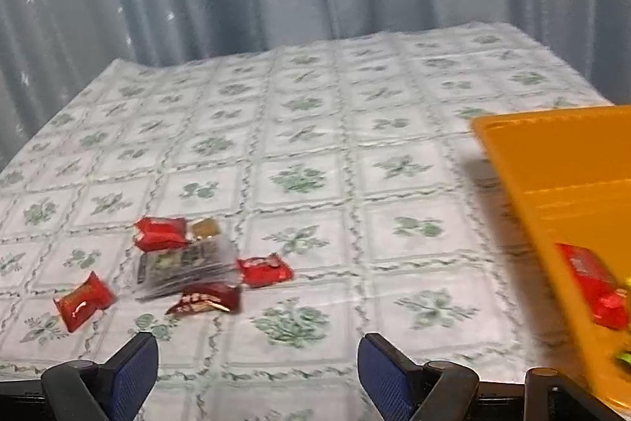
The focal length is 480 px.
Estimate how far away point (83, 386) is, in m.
0.08
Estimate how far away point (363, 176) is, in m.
0.43
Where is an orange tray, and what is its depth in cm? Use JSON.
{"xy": [628, 185], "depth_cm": 33.8}
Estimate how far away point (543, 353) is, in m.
0.25
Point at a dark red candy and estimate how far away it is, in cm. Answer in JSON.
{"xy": [200, 297], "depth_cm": 33.8}
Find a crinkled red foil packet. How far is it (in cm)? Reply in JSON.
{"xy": [90, 297], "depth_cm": 36.7}
